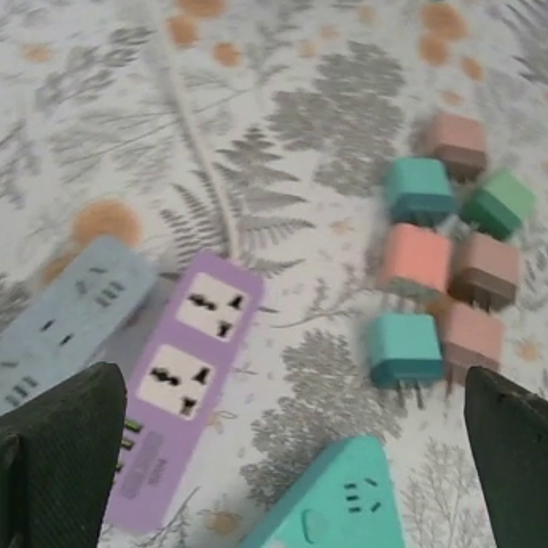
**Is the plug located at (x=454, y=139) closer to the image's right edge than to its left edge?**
yes

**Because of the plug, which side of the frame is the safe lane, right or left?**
left

